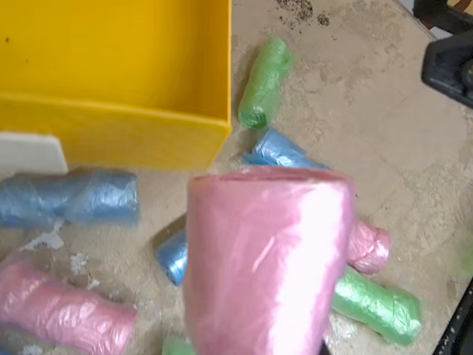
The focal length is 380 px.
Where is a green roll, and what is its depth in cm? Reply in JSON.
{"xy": [271, 69], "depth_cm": 41.7}
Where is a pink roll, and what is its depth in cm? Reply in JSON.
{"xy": [68, 315], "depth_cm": 27.0}
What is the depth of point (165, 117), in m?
0.16
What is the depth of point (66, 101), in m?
0.15
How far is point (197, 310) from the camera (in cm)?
7.4
